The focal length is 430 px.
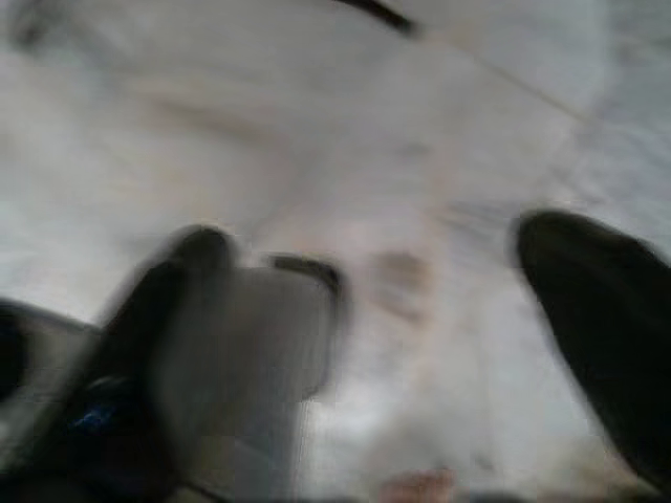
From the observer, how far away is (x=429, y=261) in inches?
23.60

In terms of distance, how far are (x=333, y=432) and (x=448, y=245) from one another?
1.018 ft

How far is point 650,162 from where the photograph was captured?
0.599 metres

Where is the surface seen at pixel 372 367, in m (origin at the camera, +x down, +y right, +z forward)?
(0.170, 0.052, 0.596)

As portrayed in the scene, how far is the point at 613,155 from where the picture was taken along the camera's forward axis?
60.3 cm

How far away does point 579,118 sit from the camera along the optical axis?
0.610 metres

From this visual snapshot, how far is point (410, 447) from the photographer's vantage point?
0.588 meters

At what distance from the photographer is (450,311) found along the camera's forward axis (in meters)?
0.594

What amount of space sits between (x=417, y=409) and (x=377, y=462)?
0.307ft

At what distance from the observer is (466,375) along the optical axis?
1.932 feet

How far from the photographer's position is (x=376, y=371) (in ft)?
1.953

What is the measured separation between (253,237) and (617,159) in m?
0.538

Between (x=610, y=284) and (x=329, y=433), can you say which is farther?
(x=329, y=433)

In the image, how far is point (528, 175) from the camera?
0.605 metres

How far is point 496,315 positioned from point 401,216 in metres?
0.194

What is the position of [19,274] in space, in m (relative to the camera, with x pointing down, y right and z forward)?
(0.042, -0.501, 0.662)

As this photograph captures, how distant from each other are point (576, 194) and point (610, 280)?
24.26 inches

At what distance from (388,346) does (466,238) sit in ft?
0.620

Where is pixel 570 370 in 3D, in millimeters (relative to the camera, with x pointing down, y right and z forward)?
(24, 46, 82)

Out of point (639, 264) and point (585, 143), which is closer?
point (639, 264)

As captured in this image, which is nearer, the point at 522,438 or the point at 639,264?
the point at 639,264
